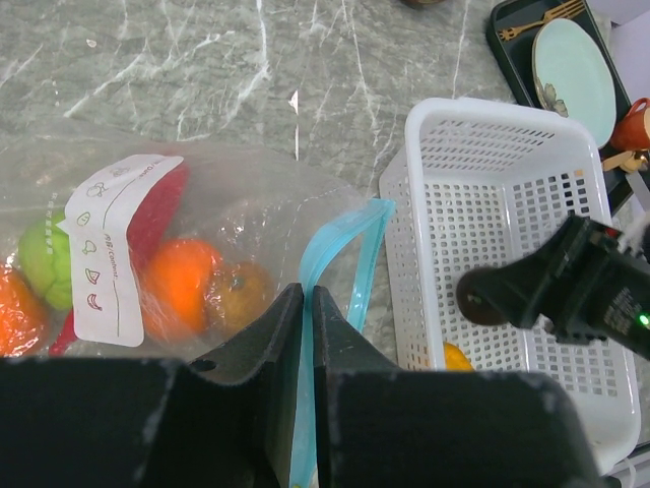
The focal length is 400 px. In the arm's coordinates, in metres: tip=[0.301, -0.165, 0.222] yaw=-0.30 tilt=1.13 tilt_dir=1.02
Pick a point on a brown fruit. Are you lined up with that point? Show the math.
Brown fruit: at (240, 294)
Spot straight below the gripper: (225, 304)
Error right in the image: about 0.009 m
Error up in the image: about 0.007 m
Image right, in the arm's axes = (cos(yaw), sin(yaw)) = (cos(-0.30), sin(-0.30)) = (0.955, -0.296)
Image up, in the arm's axes = (-sin(yaw), cos(yaw)) = (0.296, 0.955)
Move = error right * image right + error up * image up = 0.009 * (0.955, -0.296) + 0.007 * (0.296, 0.955) = (0.011, 0.004) m
New position = tip + move = (0.301, -0.165) + (0.011, 0.004) = (0.312, -0.161) m
Distance to move = sqrt(0.011^2 + 0.004^2) = 0.012 m
Lined up (within 0.02 m)? 0.012 < 0.02, so yes
